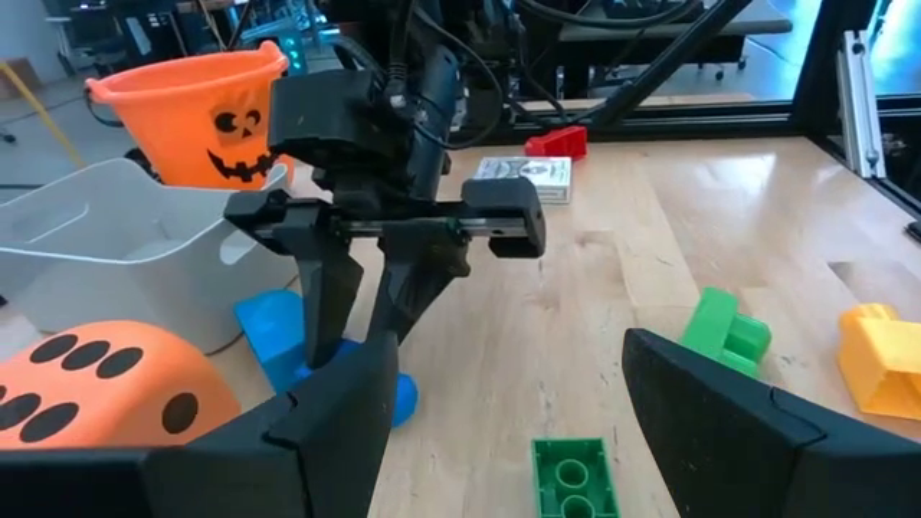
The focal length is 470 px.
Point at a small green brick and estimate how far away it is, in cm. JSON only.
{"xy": [573, 488], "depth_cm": 18.5}
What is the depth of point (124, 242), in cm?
40.5
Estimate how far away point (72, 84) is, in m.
4.538
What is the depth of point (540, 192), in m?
0.429
